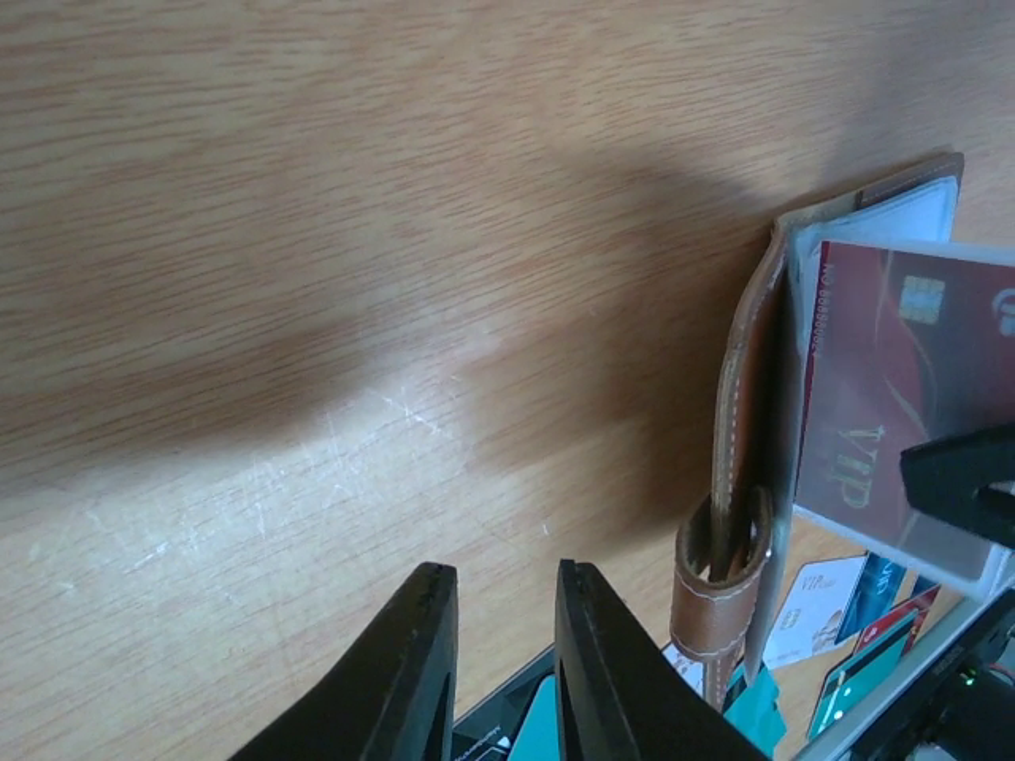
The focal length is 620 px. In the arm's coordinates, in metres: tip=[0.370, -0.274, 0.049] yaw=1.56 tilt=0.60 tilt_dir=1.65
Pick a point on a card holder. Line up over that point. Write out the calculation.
Card holder: at (735, 538)
Where the gripper would land: (402, 483)
Offset right in the picture ~ 0.069 m
Offset up in the picture ~ -0.023 m
Picture right, in the arm's axes = (cos(yaw), sin(yaw)) = (cos(1.56), sin(1.56)) = (0.011, 1.000)
Picture up, in the arm's axes = (-sin(yaw), cos(yaw)) = (-1.000, 0.011)
Move = offset right * picture right + offset up * picture up = 0.069 * (0.011, 1.000) + (-0.023) * (-1.000, 0.011) = (0.024, 0.069) m
New position = tip + move = (0.370, -0.274) + (0.024, 0.069) = (0.394, -0.205) m
Length of the move = sqrt(0.024**2 + 0.069**2) = 0.073 m
Lined up already (within 0.02 m)? 0.073 >= 0.02, so no
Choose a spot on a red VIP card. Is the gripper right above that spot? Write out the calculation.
Red VIP card: at (911, 357)
Where the gripper would land: (402, 483)
Offset right in the picture ~ 0.107 m
Offset up in the picture ~ 0.018 m
Picture right, in the arm's axes = (cos(yaw), sin(yaw)) = (cos(1.56), sin(1.56)) = (0.011, 1.000)
Picture up, in the arm's axes = (-sin(yaw), cos(yaw)) = (-1.000, 0.011)
Move = offset right * picture right + offset up * picture up = 0.107 * (0.011, 1.000) + 0.018 * (-1.000, 0.011) = (-0.017, 0.107) m
New position = tip + move = (0.370, -0.274) + (-0.017, 0.107) = (0.353, -0.167) m
Length of the move = sqrt((-0.017)**2 + 0.107**2) = 0.108 m
Lined up (within 0.02 m)? 0.108 >= 0.02, so no
